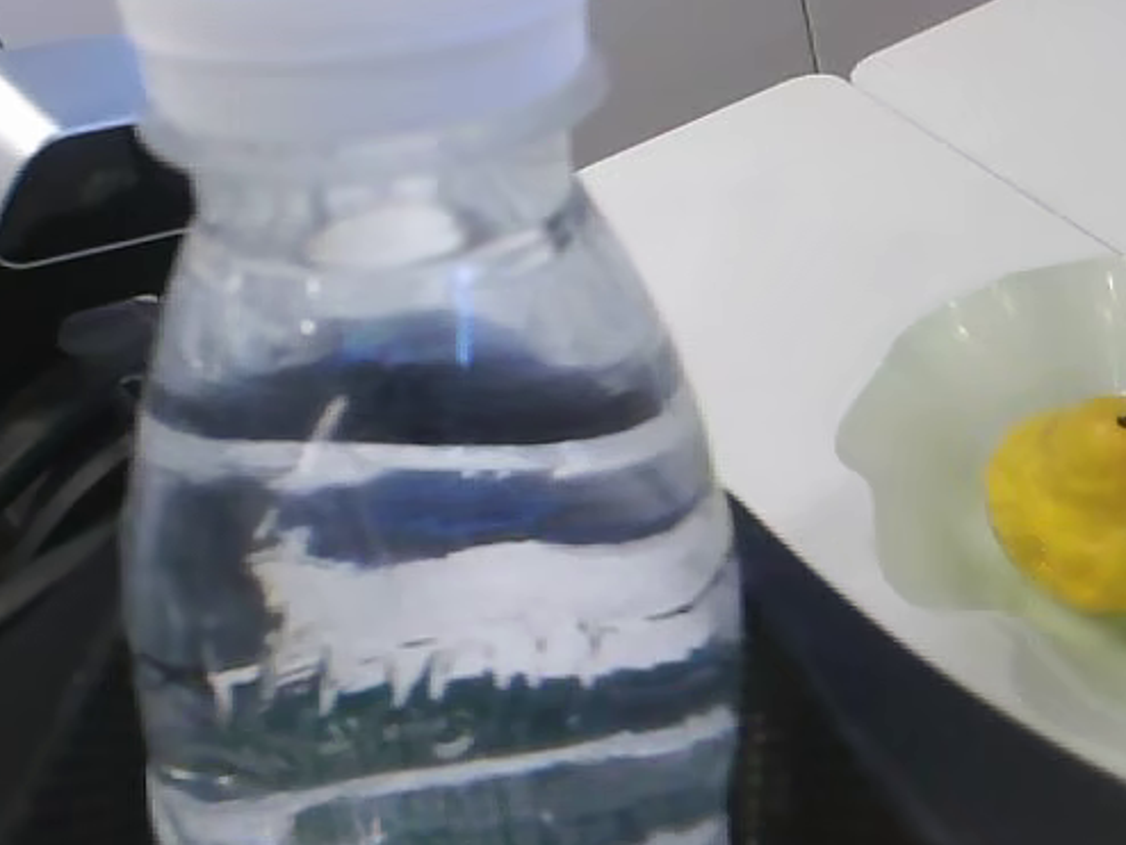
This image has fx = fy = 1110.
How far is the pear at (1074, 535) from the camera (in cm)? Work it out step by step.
Real size ~ 7.6 cm
Edges: (1074, 404), (1074, 611)
Size in pixels = 611 - 404 = 207 px
Distance from the camera = focal length * real size / size in pixels = 1110 * 7.6 / 207 = 40.8 cm
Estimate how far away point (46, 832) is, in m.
0.069
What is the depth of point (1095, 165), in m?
0.622
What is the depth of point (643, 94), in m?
1.258
